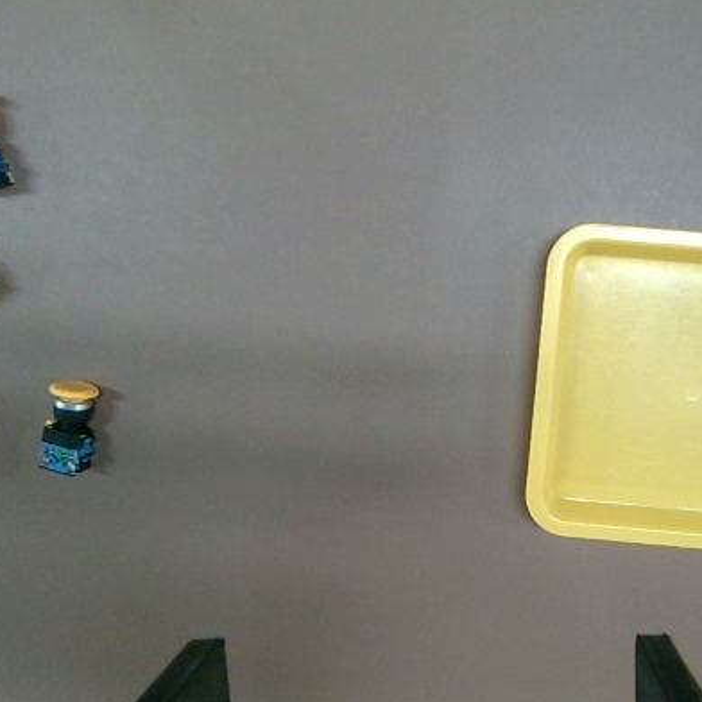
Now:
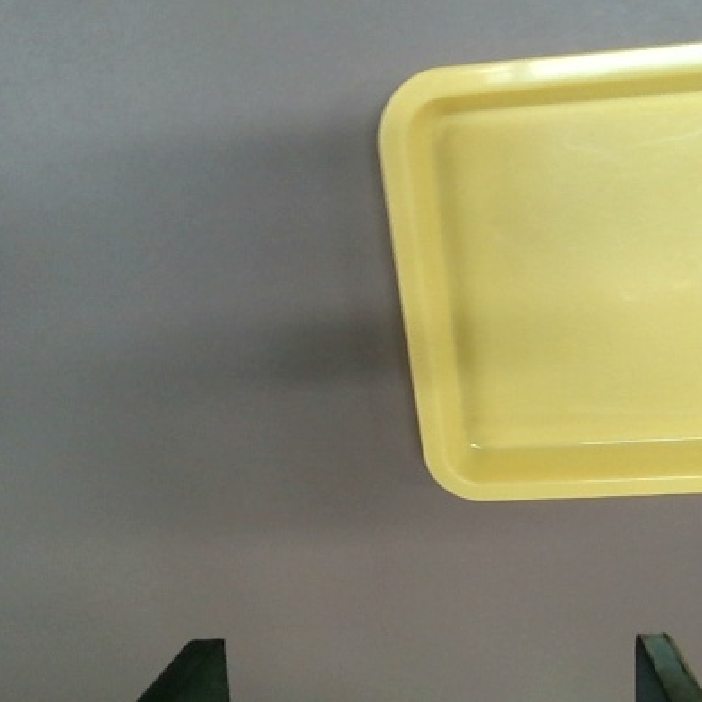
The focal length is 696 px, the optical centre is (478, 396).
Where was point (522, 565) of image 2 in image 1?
[574, 605]
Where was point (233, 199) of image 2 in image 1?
[427, 284]
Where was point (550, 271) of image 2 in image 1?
[637, 370]
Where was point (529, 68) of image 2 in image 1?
[649, 232]
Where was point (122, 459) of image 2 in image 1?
[273, 467]
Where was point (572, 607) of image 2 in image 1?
[607, 651]
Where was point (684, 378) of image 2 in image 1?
out of view
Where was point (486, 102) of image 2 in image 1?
[617, 251]
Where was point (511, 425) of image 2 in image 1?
[588, 483]
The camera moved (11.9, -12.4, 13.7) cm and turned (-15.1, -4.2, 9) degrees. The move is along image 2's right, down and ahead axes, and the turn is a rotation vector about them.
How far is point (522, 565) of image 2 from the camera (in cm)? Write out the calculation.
In image 1: (574, 605)
Lens distortion: small
Corrected for the turn = (574, 605) rotated by (15.1, 4.2, -9) degrees = (639, 397)
Disparity in y = 397 - 565 = -168 px
Pixels from centre = 397 - 396 = 1 px
Depth = (focal length * move down - pixels from centre * move ahead) / disparity = (696 * (-12.4) - 1 * 13.7) / (-168) = (-8630.4 - 13.7) / (-168) = -8644.1 / (-168) = 51.5 cm
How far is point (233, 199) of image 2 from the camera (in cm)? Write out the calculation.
In image 1: (427, 284)
Lens distortion: small
Corrected for the turn = (427, 284) rotated by (15.1, 4.2, -9) degrees = (443, 91)
Disparity in x = 443 - 233 = 210 px
Pixels from centre = 443 - 478 = -35 px
Depth = (focal length * move right - pixels from centre * move ahead) / disparity = (696 * 11.9 - (-35) * 13.7) / 210 = (8282.4 - (-479.5)) / 210 = 8761.9 / 210 = 41.7 cm
